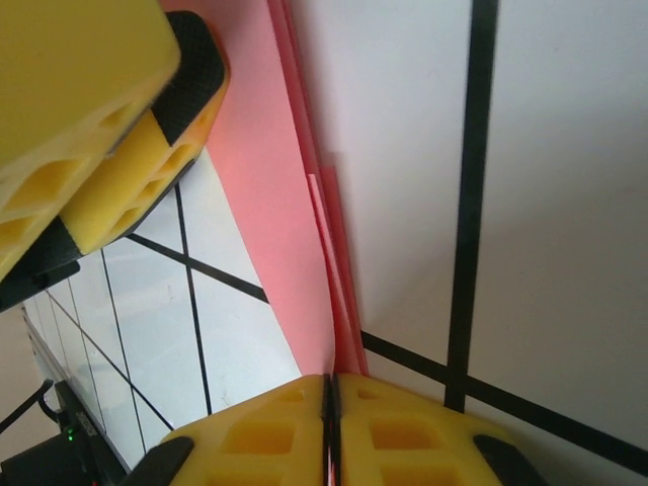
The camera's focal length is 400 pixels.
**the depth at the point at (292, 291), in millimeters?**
About 97 mm

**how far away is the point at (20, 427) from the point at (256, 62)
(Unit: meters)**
About 0.760 m

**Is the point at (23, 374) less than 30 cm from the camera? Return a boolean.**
False

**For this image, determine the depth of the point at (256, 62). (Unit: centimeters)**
About 8.2 cm

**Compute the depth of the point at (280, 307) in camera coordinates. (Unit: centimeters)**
About 10.2 cm

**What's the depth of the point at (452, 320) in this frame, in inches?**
About 2.7 in

